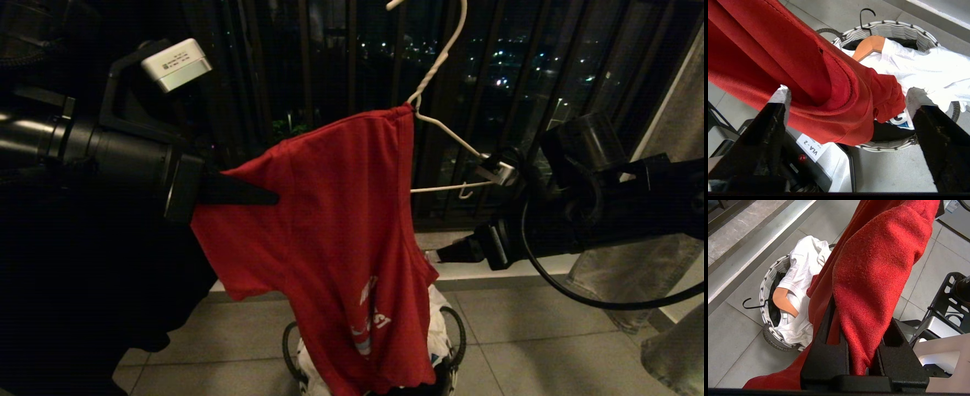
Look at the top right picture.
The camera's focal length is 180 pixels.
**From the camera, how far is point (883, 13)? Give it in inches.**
32.5 in.

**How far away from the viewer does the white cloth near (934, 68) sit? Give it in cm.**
40.6 cm.

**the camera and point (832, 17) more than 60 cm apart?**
Yes.

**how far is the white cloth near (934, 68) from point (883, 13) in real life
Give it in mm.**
530 mm.

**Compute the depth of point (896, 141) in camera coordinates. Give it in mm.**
465 mm.

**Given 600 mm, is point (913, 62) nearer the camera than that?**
Yes.

